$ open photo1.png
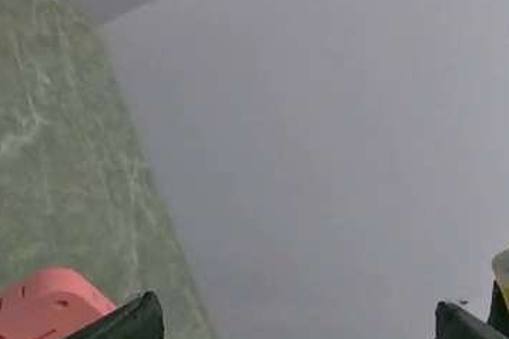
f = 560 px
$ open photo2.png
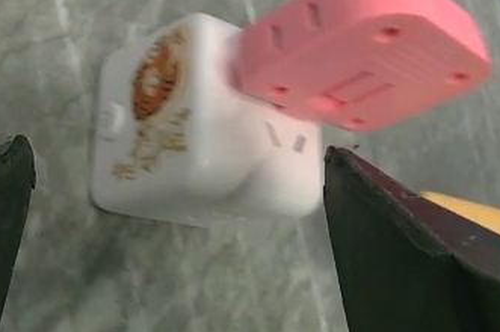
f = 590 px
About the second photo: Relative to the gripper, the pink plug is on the right.
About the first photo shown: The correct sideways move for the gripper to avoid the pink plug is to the right.
